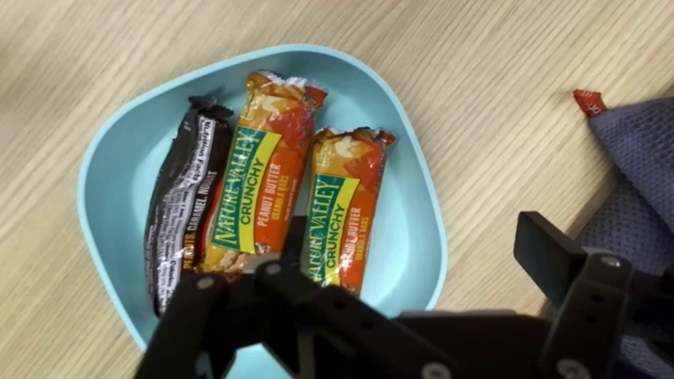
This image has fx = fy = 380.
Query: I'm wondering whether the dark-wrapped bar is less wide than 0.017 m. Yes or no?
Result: no
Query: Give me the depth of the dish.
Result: approximately 0.214 m
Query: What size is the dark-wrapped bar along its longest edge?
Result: approximately 0.118 m
